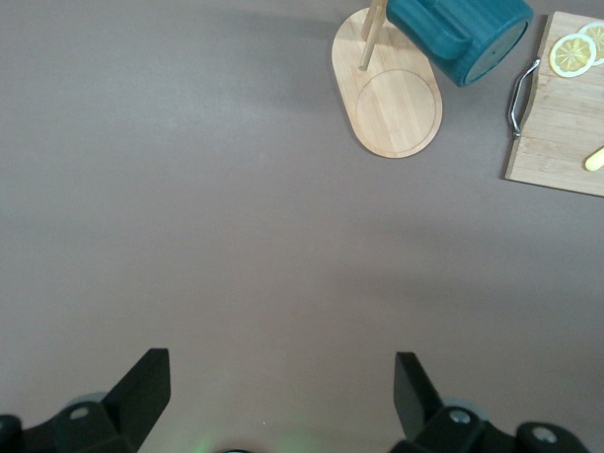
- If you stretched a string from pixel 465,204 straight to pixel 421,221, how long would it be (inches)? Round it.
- The distance of pixel 465,204 from pixel 421,221 is about 3 in.
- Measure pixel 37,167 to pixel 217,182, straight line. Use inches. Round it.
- Straight-line distance, pixel 37,167 to pixel 217,182: 11 in.
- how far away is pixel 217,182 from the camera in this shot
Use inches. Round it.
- The depth of pixel 217,182 is 24 in.
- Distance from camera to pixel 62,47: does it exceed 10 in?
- yes
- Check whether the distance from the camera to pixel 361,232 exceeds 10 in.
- yes
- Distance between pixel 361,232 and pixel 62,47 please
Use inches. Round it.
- The actual distance between pixel 361,232 and pixel 62,47 is close to 21 in.
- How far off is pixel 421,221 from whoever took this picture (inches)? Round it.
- Pixel 421,221 has a depth from the camera of 24 in.
